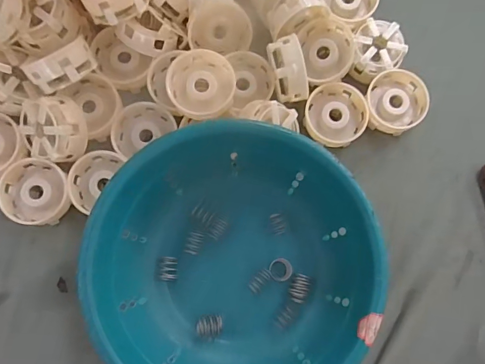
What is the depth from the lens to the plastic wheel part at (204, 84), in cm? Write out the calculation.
Edges: (200, 49), (200, 120)
Physical size across the view ~ 7.3 cm
Size in pixels = 120 - 49 = 71 px
Focal length ~ 400 px
Depth = focal length * physical size / size in pixels = 400 * 7.3 / 71 = 41.1 cm
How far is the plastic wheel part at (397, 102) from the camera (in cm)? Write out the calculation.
Edges: (397, 69), (397, 135)
Physical size across the view ~ 7.8 cm
Size in pixels = 135 - 69 = 66 px
Depth = focal length * physical size / size in pixels = 400 * 7.8 / 66 = 47.3 cm
